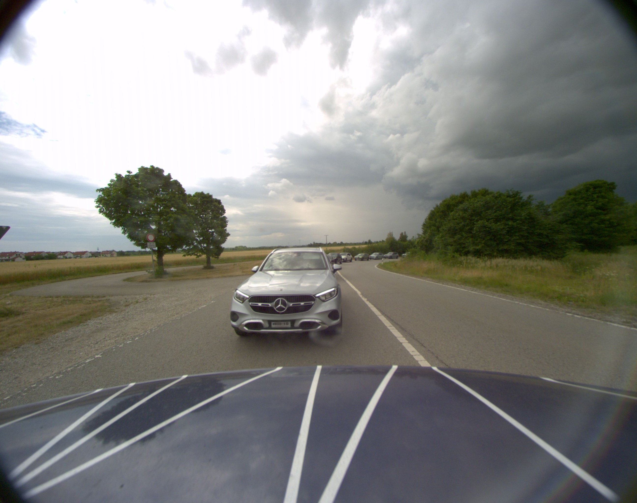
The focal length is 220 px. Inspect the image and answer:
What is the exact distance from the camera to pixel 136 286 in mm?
13666

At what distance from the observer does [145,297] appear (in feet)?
31.6

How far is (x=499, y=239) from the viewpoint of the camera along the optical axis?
18.0 meters

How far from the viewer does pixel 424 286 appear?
10649mm

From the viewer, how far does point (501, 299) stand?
760 centimetres

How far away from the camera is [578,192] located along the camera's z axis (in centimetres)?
3151

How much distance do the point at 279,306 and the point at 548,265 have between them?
60.4ft

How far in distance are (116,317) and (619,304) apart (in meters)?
14.1

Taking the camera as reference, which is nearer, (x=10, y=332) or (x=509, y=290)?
(x=10, y=332)

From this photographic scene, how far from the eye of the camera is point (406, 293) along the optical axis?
28.1 ft

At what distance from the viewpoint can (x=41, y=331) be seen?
5497mm

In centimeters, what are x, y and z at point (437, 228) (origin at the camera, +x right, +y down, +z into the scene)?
(1530, -336, 2902)

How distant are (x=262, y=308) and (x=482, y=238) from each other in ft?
68.8

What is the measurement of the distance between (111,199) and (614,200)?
54760mm

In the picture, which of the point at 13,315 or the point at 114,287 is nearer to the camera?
the point at 13,315

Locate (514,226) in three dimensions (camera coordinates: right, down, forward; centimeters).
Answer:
(1479, -209, 1700)

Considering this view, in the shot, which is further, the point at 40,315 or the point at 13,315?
the point at 40,315

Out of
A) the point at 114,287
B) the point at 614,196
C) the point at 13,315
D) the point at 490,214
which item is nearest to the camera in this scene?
the point at 13,315

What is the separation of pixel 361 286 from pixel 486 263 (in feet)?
38.7

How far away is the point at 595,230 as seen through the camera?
30.5 metres

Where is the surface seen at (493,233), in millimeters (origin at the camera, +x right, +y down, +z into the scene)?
(13725, -1573, 17640)

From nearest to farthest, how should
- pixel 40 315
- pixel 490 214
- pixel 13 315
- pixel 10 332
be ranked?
pixel 10 332 → pixel 13 315 → pixel 40 315 → pixel 490 214

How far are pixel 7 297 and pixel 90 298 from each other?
602 centimetres
